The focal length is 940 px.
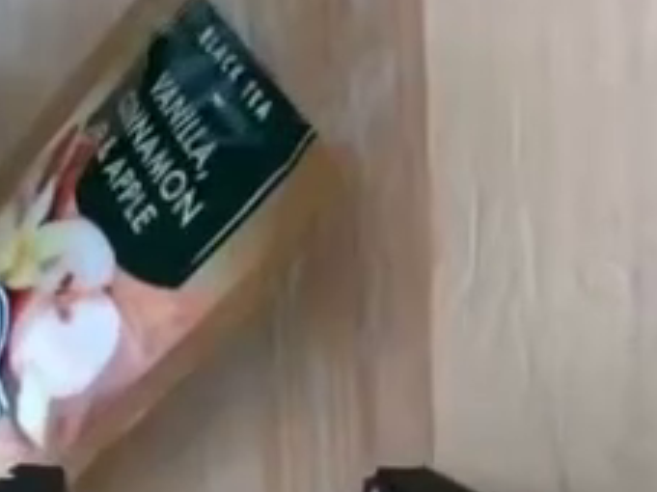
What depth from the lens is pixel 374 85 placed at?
127 mm

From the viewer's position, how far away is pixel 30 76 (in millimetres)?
153

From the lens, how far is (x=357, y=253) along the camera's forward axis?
0.122 metres

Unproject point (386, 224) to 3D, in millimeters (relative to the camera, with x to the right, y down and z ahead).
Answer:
(6, -2, 121)

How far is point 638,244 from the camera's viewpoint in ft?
0.360

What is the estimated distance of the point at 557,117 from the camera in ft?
0.383

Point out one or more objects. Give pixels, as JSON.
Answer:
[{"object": "tea sachet", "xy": [108, 235]}]

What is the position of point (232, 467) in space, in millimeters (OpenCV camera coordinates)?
(-13, 29, 121)

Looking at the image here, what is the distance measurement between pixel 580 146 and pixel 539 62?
0.012 meters

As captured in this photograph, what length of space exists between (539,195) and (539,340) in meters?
0.017

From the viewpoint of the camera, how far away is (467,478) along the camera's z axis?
0.109 m

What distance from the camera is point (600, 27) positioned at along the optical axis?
0.118 m

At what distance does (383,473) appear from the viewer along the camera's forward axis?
10.3 centimetres

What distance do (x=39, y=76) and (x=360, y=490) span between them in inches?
3.41
